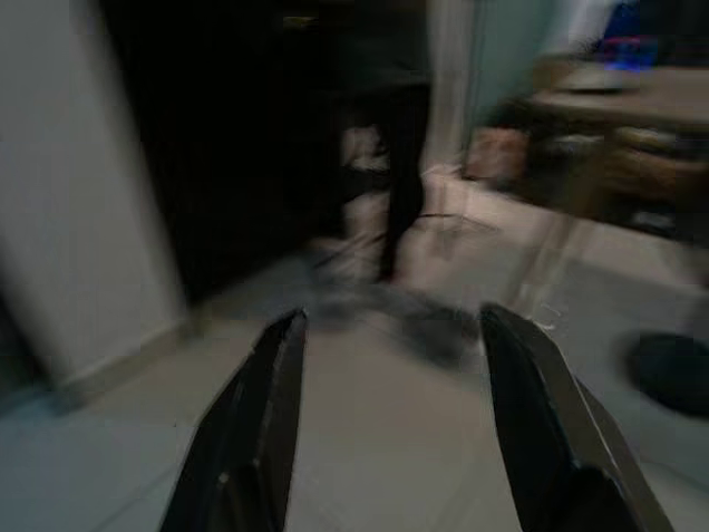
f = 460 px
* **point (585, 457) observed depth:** 0.065 m
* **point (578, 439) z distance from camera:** 0.068 m
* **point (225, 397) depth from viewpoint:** 0.081 m
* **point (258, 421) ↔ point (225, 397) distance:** 0.011 m
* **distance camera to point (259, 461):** 0.067 m
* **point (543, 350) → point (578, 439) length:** 0.022 m
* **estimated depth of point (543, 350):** 0.087 m
